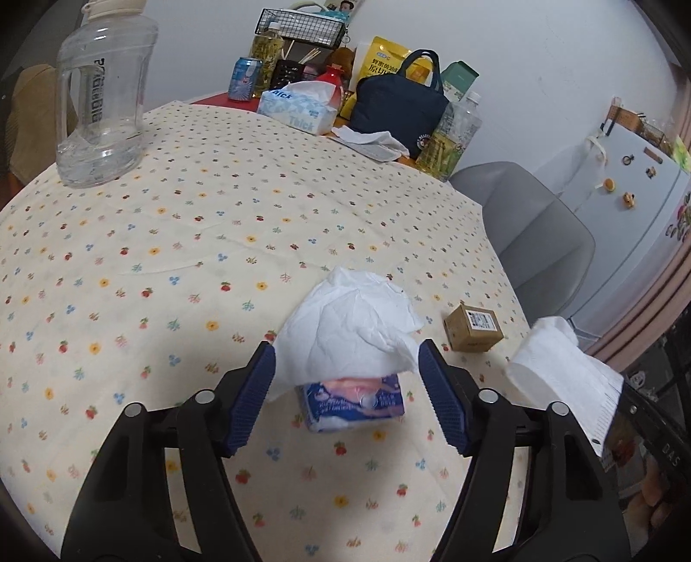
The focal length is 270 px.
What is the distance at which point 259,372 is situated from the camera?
0.297 ft

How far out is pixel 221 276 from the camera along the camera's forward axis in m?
0.173

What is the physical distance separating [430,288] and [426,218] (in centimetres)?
15.4

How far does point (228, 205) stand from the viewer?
0.744ft

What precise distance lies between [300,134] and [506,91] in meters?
0.860

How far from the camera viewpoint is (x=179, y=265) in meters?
0.163

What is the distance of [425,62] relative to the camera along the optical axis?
538 mm

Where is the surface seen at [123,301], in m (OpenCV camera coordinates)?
(-0.143, 0.016, 0.127)

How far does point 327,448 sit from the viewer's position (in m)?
0.123

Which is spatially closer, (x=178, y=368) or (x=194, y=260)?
(x=178, y=368)

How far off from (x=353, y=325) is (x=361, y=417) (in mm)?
50

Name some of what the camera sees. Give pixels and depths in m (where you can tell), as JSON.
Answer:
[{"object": "crumpled white tissue", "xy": [350, 320], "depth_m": 0.136}, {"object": "navy bag", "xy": [402, 104], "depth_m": 0.512}, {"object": "clear water jug", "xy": [102, 100]}, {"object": "tissue box", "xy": [298, 108], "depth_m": 0.412}, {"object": "small brown cardboard box", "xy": [473, 329], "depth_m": 0.197}, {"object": "napkin", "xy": [557, 359], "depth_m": 0.117}]

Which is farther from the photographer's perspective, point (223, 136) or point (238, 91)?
point (238, 91)

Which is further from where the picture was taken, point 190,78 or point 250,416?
point 190,78

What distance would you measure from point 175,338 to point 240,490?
9.2cm

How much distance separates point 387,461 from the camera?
0.419 feet

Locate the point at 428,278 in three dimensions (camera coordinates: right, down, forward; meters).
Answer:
(0.086, 0.001, 0.267)

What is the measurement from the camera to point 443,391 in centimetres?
8.3
